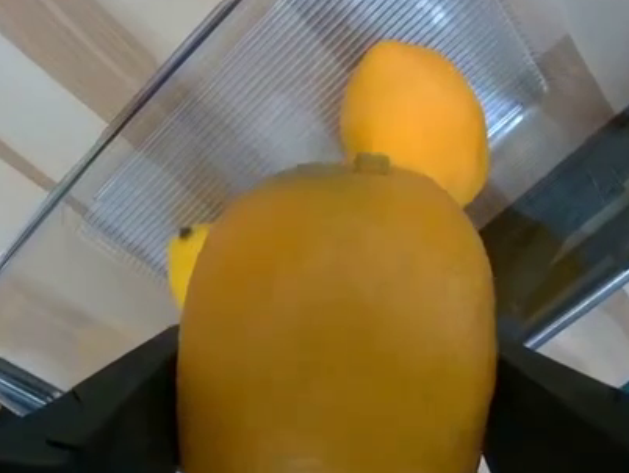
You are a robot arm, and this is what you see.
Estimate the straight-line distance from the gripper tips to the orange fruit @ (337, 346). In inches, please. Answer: 1.4
